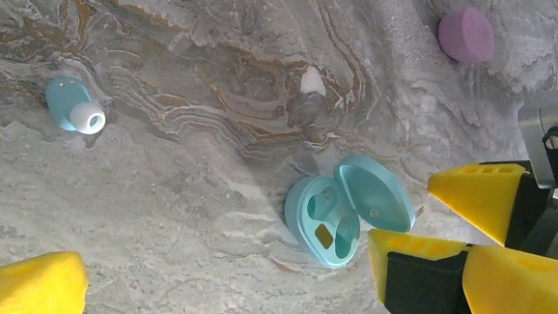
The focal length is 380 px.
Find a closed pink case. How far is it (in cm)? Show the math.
Position in the image: (465, 34)
Edges: (459, 9), (472, 64)
Size in pixels = √((472 − 459)² + (64 − 9)²) = 57 px
Real size ≈ 5.1 cm
Depth = focal length × real size / size in pixels = 380 × 5.1 / 57 = 34.0 cm
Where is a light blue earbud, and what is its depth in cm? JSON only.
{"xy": [74, 104], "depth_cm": 14.3}
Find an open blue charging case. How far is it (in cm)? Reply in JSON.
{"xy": [348, 209], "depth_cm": 22.7}
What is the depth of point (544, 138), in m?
0.166
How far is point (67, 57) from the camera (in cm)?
15.6
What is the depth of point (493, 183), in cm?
25.4
